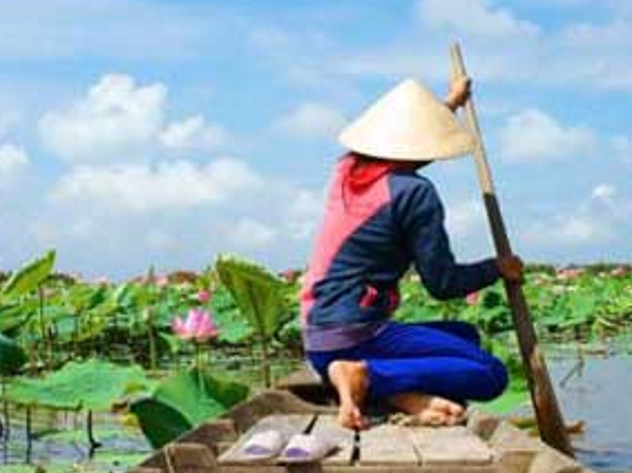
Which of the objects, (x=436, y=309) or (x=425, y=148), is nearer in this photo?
(x=425, y=148)

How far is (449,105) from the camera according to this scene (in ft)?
16.4

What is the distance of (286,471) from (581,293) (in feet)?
36.0

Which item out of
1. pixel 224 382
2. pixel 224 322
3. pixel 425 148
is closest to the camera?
pixel 425 148

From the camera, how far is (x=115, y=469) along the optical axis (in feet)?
18.1

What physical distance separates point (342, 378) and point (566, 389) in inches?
190

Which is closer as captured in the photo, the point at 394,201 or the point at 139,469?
the point at 139,469

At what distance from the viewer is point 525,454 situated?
3.51m

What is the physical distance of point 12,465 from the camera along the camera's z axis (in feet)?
18.6

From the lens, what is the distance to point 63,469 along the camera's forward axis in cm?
529

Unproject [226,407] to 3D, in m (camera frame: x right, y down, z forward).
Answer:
(-0.34, 0.65, 5.23)

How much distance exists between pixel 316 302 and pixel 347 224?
31 centimetres

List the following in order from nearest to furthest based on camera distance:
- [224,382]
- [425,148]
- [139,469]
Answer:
[139,469]
[425,148]
[224,382]

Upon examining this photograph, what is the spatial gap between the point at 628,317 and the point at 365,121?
37.9 ft

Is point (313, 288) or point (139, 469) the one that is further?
point (313, 288)

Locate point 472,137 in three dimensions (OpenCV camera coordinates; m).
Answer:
(0.53, -0.34, 4.63)

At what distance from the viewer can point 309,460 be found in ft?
11.6

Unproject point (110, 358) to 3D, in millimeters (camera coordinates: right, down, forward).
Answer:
(-1605, 953, 10844)

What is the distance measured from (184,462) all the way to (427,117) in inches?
57.8

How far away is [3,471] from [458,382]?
182 centimetres

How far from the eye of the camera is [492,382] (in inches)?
182

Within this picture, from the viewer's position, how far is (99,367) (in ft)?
17.3

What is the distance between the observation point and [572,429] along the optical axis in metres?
6.58
